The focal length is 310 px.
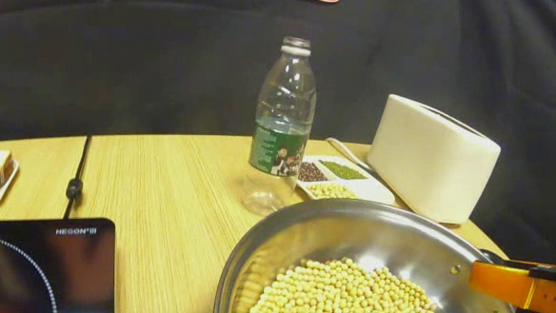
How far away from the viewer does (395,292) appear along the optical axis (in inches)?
10.46

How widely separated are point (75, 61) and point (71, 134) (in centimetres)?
17.6

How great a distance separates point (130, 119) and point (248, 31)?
0.300m

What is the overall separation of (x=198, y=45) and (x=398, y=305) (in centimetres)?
53.5

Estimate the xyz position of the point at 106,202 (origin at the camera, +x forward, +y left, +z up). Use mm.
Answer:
(310, 199, -58)

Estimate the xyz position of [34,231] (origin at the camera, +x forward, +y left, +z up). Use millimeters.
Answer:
(171, 184, -62)

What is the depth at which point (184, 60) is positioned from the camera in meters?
0.518

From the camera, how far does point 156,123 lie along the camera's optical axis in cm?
56.2

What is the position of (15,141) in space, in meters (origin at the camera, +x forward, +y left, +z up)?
(0.419, 0.483, 0.057)

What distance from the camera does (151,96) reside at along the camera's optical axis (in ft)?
1.740

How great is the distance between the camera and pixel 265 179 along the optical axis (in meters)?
0.342

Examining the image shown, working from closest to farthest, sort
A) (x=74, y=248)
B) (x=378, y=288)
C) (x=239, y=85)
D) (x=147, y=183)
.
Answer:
1. (x=74, y=248)
2. (x=378, y=288)
3. (x=147, y=183)
4. (x=239, y=85)

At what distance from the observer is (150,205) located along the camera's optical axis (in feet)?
1.067

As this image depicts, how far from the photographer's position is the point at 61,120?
1.567ft

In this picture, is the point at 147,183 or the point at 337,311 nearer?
the point at 337,311

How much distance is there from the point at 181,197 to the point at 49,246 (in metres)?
0.199

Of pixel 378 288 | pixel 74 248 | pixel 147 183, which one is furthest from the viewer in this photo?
pixel 147 183

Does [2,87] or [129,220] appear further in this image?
[2,87]

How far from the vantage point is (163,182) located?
385mm

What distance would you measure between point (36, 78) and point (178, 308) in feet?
1.711

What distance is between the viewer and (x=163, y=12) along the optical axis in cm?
45.3

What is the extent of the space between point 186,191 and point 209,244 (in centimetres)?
11.1

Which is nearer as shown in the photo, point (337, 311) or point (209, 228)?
point (337, 311)
